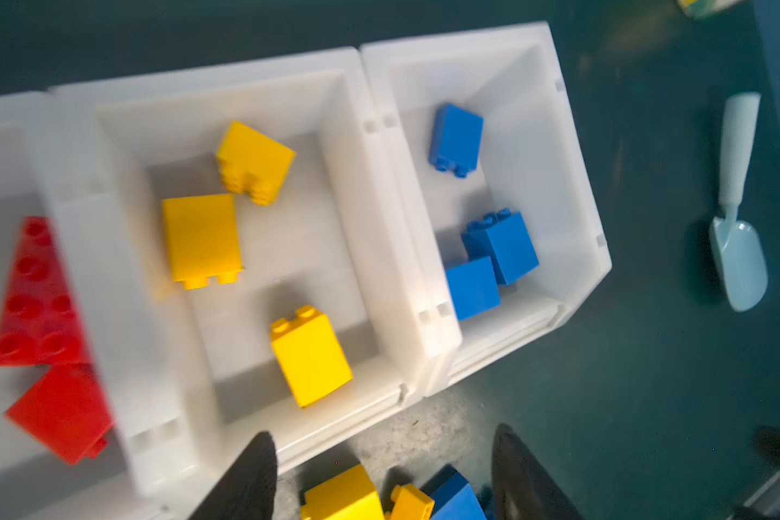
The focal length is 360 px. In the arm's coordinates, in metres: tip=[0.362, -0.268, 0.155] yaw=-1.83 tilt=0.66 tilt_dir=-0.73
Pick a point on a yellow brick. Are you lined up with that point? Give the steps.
Yellow brick: at (305, 344)
Spot straight below the gripper: (312, 348)
Error right in the picture ≈ -0.004 m
Error up in the picture ≈ 0.002 m
Picture right, in the arm's axes = (cos(yaw), sin(yaw)) = (cos(-1.83), sin(-1.83)) = (-0.256, -0.967)
Picture up, in the arm's axes = (-sin(yaw), cos(yaw)) = (0.967, -0.256)
Move = error right × picture right + error up × picture up = -0.004 × (-0.256, -0.967) + 0.002 × (0.967, -0.256) = (0.003, 0.003) m
New position = tip + move = (0.362, -0.268) + (0.003, 0.003) = (0.365, -0.265) m
Length of the move = √(0.003² + 0.003²) = 0.004 m
Lined up (within 0.02 m)? 0.004 < 0.02, so yes
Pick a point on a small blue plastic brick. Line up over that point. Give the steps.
Small blue plastic brick: at (456, 123)
Spot straight below the gripper: (312, 348)
Error right in the picture ≈ 0.101 m
Error up in the picture ≈ 0.134 m
Picture right, in the arm's axes = (cos(yaw), sin(yaw)) = (cos(-1.83), sin(-1.83)) = (-0.256, -0.967)
Picture up, in the arm's axes = (-sin(yaw), cos(yaw)) = (0.967, -0.256)
Move = error right × picture right + error up × picture up = 0.101 × (-0.256, -0.967) + 0.134 × (0.967, -0.256) = (0.104, -0.132) m
New position = tip + move = (0.362, -0.268) + (0.104, -0.132) = (0.466, -0.400) m
Length of the move = √(0.104² + (-0.132)²) = 0.168 m
Lined up before moving (within 0.02 m)? 0.168 ≥ 0.02, so no
